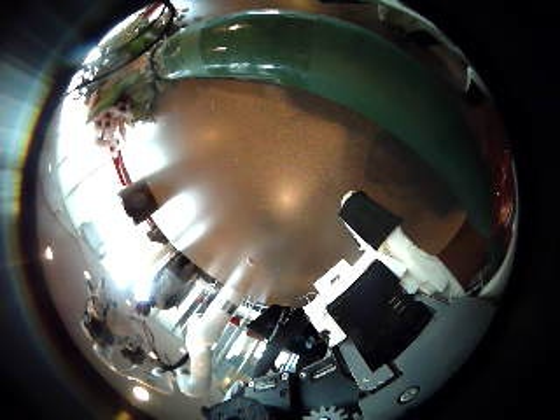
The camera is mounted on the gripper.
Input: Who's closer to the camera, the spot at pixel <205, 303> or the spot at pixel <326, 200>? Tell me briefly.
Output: The spot at pixel <326, 200>.
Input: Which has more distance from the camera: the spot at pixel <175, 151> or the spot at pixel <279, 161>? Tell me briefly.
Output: Probably the spot at pixel <175, 151>.
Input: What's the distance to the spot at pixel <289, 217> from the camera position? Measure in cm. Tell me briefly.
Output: I'd estimate 11.2 centimeters.
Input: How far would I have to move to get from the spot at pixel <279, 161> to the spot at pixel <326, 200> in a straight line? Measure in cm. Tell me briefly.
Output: My estimate is 4.2 centimeters.
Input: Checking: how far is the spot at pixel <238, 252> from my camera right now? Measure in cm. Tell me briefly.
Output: Close to 19.8 centimeters.
